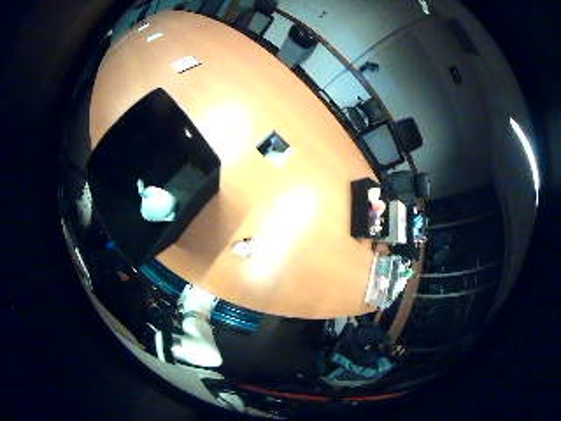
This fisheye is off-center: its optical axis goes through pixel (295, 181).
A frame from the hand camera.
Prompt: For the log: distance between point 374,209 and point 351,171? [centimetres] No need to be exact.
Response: ~37 centimetres

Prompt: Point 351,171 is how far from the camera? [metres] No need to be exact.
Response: ~0.98 metres

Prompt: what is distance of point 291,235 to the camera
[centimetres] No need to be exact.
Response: ~58 centimetres

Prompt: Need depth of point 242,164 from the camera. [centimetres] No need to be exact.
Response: ~54 centimetres

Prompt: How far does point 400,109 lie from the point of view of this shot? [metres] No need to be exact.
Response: ~1.81 metres

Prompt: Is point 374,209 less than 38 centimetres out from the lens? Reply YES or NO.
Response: NO

